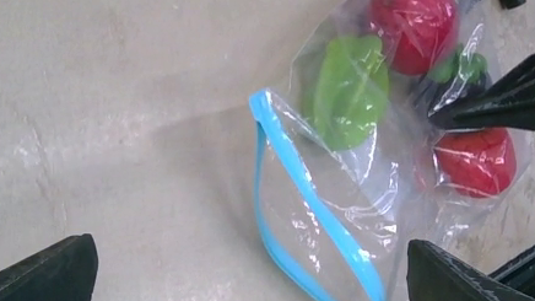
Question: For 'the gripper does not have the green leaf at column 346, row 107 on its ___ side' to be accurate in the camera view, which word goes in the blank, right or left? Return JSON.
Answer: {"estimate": "left"}

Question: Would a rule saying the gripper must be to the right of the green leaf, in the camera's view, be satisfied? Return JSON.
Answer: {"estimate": "no"}

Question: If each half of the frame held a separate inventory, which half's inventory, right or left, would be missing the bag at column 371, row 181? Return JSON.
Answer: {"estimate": "left"}

